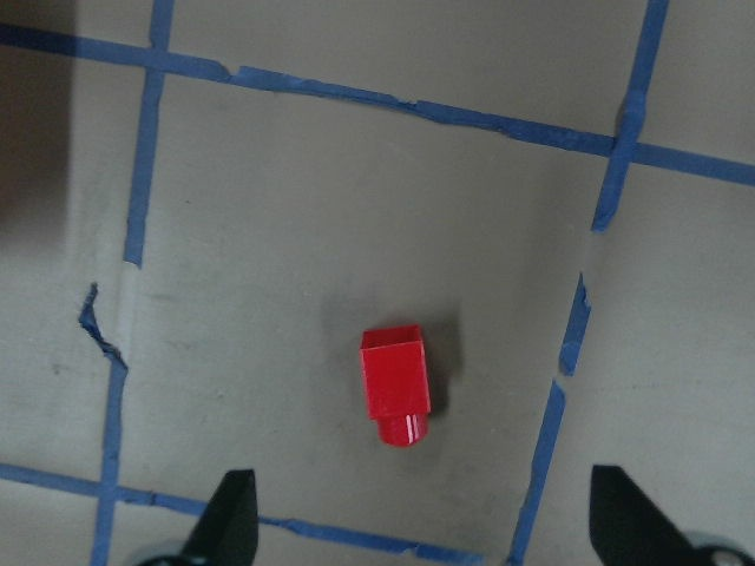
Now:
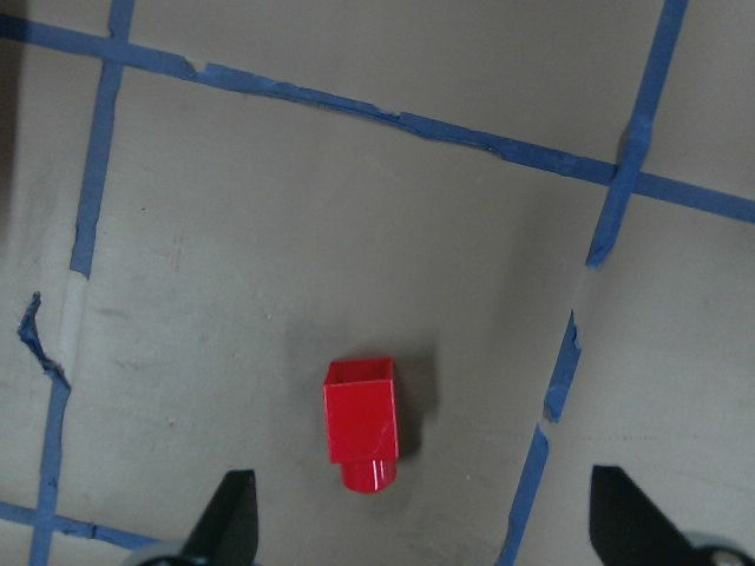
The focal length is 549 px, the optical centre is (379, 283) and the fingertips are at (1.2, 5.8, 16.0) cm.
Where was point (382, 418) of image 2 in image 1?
[413, 377]
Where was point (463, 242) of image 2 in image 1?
[479, 216]
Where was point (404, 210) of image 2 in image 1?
[424, 190]
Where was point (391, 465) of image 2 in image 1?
[423, 419]
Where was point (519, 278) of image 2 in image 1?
[531, 246]
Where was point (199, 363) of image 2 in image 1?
[244, 339]
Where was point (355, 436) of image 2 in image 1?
[390, 394]
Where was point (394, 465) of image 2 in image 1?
[426, 420]
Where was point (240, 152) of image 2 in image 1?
[273, 145]
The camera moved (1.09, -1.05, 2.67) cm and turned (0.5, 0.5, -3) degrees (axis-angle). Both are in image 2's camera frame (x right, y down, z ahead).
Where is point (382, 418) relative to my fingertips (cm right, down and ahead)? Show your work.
Match in image 1: (413, 377)
Lens distortion: small
Without the rotation = (413, 377) rotated by (-0.5, -0.5, 3) degrees = (403, 383)
Shift in y = 383 - 418 = -35 px
Pixels from centre = 383 - 283 = 100 px
Depth = (focal length * move down - pixels from centre * move ahead) / shift = (549 * (-1.05) - 100 * 2.67) / (-35) = (-576.45 - 267) / (-35) = -843.45 / (-35) = 24.1 cm
Right of the camera = (x - centre x) * depth / focal length = (382 - 379) * 24.1 / 549 = 0.1 cm
Down from the camera = (y - centre y) * depth / focal length = (418 - 283) * 24.1 / 549 = 5.9 cm
From the fingertips = (right, down, depth) - fingertips = (0.1, 5.9, 24.1) - (1.2, 5.8, 16.0) = (-1.1, 0.1, 8.1) cm
Between the fingers? no
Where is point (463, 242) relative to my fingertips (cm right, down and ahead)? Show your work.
Match in image 1: (479, 216)
Lens distortion: small
Without the rotation = (479, 216) rotated by (-0.5, -0.5, 3) degrees = (477, 226)
Shift in y = 226 - 242 = -16 px
Pixels from centre = 226 - 283 = -57 px
Depth = (focal length * move down - pixels from centre * move ahead) / shift = (549 * (-1.05) - (-57) * 2.67) / (-16) = (-576.45 - (-152.19)) / (-16) = -424.26 / (-16) = 26.5 cm
Right of the camera = (x - centre x) * depth / focal length = (463 - 379) * 26.5 / 549 = 4.1 cm
Down from the camera = (y - centre y) * depth / focal length = (242 - 283) * 26.5 / 549 = -2.0 cm
From the fingertips = (right, down, depth) - fingertips = (4.1, -2.0, 26.5) - (1.2, 5.8, 16.0) = (2.9, -7.8, 10.5) cm
Between the fingers? no
